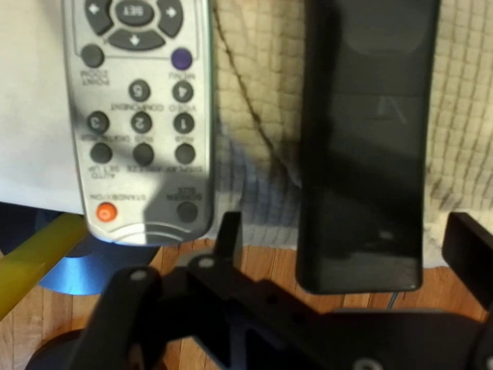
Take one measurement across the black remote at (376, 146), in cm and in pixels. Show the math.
Physical size ≈ 5.0 cm
Edge pixels: (300, 143), (425, 149)
Apparent size = √((425 - 300)² + (149 - 143)²) = 125 px
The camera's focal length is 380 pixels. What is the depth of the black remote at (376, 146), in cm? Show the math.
Depth = focal length × physical size / apparent size = 380 × 5.0 / 125 = 15.2 cm
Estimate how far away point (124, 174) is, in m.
0.137
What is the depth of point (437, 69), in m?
0.163
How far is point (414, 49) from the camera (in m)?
0.140
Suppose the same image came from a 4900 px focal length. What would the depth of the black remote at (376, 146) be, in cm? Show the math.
Depth = focal length × physical size / apparent size = 4900 × 5.0 / 125 = 196.0 cm
